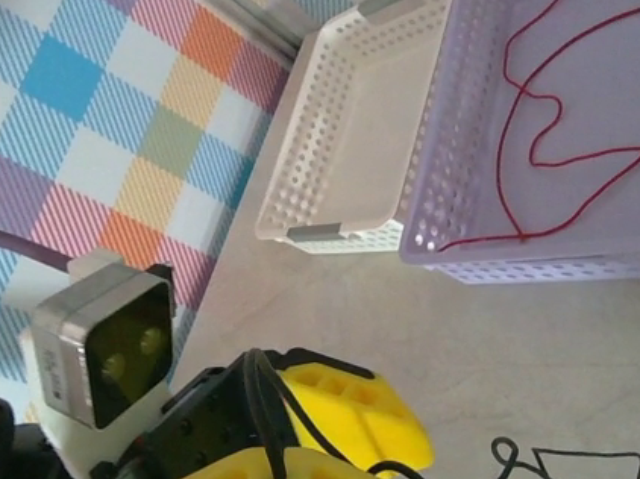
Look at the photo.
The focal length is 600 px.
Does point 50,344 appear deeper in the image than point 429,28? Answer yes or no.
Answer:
No
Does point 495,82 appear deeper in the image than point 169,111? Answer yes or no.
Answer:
No
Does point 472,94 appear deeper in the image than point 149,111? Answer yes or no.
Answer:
No
